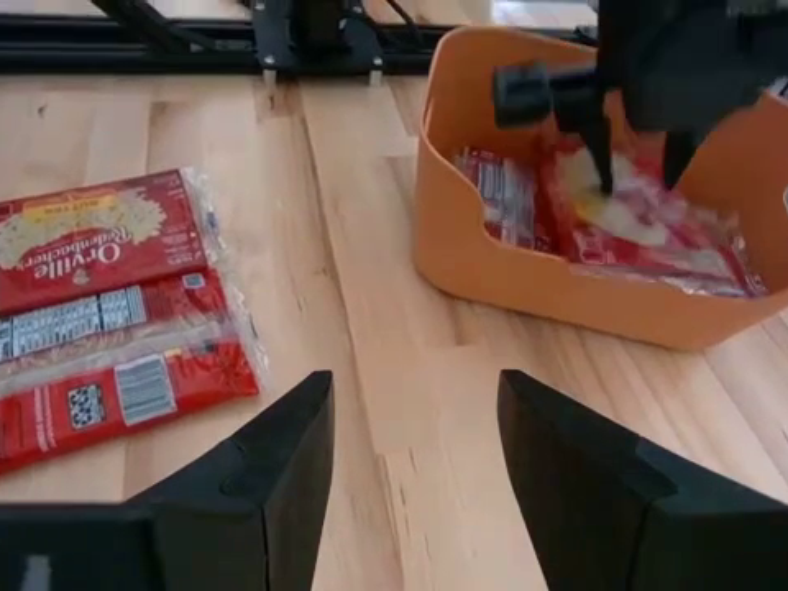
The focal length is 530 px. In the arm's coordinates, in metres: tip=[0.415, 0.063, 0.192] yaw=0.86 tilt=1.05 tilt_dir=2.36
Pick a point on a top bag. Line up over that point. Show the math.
Top bag: pixel (636, 209)
Spot straight below the gripper: (346, 590)
Offset right in the picture ≈ 0.184 m
Offset up in the picture ≈ 0.219 m
Picture right, in the arm's axes = (cos(yaw), sin(yaw)) = (cos(0.86), sin(0.86)) = (0.652, 0.758)
Picture up, in the arm's axes = (-sin(yaw), cos(yaw)) = (-0.758, 0.652)
Move = offset right × picture right + offset up × picture up = 0.184 × (0.652, 0.758) + 0.219 × (-0.758, 0.652) = (-0.046, 0.282) m
Target = tip + move = (0.415, 0.063) + (-0.046, 0.282) = (0.369, 0.345) m
Length of the move = √((-0.046)² + 0.282²) = 0.286 m
Already lined up (within 0.02 m)? 0.286 ≥ 0.02, so no
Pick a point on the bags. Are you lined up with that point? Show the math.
Bags: pixel (81, 320)
Spot straight below the gripper: (346, 590)
Offset right in the picture ≈ -0.170 m
Offset up in the picture ≈ 0.140 m
Picture right, in the arm's axes = (cos(yaw), sin(yaw)) = (cos(0.86), sin(0.86)) = (0.652, 0.758)
Picture up, in the arm's axes = (-sin(yaw), cos(yaw)) = (-0.758, 0.652)
Move = offset right × picture right + offset up × picture up = -0.170 × (0.652, 0.758) + 0.140 × (-0.758, 0.652) = (-0.217, -0.038) m
Target = tip + move = (0.415, 0.063) + (-0.217, -0.038) = (0.198, 0.025) m
Length of the move = √((-0.217)² + (-0.038)²) = 0.220 m
Lined up (within 0.02 m)? 0.220 ≥ 0.02, so no
